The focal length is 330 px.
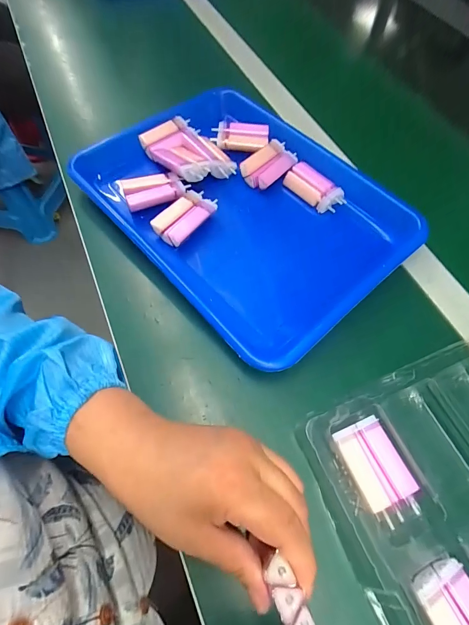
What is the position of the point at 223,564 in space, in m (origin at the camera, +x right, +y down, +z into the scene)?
(-0.006, 0.144, 0.191)

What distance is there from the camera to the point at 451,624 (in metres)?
0.205

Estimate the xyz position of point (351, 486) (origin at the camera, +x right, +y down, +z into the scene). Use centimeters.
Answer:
(8.1, 12.0, 23.0)

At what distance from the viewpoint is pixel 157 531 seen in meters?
0.193

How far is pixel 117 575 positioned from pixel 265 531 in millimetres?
175

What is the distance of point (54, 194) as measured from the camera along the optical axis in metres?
1.333

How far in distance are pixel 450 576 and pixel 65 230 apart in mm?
1679

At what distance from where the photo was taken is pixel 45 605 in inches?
7.26

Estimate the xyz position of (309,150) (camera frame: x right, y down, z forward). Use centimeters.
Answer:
(8.9, -19.2, 39.6)

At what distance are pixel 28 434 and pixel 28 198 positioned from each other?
125.7 centimetres

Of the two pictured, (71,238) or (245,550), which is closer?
(245,550)

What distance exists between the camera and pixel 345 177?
0.377m

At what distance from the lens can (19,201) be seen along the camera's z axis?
1.213 m

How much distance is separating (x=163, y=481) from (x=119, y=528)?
6.68 inches

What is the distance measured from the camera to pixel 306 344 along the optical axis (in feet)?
0.912

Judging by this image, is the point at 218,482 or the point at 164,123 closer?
the point at 218,482

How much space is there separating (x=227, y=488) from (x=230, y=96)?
466 millimetres

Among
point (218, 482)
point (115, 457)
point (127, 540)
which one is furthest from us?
point (127, 540)

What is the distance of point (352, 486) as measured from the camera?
23.0 cm

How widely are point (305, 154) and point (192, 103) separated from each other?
6.00 inches

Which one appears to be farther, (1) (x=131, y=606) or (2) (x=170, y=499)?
(1) (x=131, y=606)

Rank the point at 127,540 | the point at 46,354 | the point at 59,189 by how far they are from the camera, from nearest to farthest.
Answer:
the point at 46,354, the point at 127,540, the point at 59,189

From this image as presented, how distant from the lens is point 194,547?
0.621 feet
